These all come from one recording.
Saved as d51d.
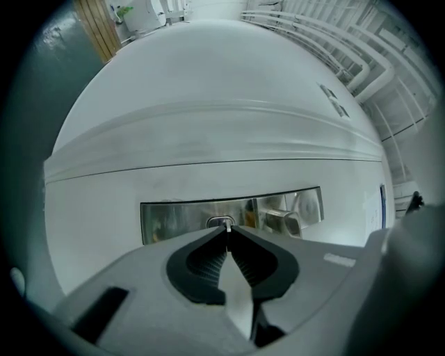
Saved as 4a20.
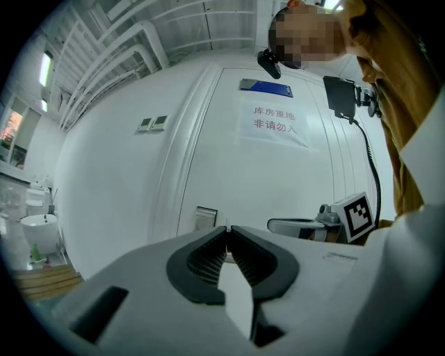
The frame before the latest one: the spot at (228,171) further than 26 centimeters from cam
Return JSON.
{"result": false}
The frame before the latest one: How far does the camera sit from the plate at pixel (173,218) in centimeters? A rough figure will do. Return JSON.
{"result_cm": 13}
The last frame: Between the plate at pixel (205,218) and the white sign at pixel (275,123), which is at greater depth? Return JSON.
{"result": "white sign"}
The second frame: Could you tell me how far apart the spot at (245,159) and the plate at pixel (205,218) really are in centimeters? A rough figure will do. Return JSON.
{"result_cm": 25}
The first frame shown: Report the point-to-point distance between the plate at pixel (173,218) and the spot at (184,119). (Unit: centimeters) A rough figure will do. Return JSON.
{"result_cm": 15}
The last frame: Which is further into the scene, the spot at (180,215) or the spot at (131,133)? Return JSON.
{"result": "spot at (131,133)"}
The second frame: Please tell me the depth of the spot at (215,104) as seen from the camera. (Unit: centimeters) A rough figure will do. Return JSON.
{"result_cm": 44}
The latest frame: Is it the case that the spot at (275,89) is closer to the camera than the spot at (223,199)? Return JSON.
{"result": false}
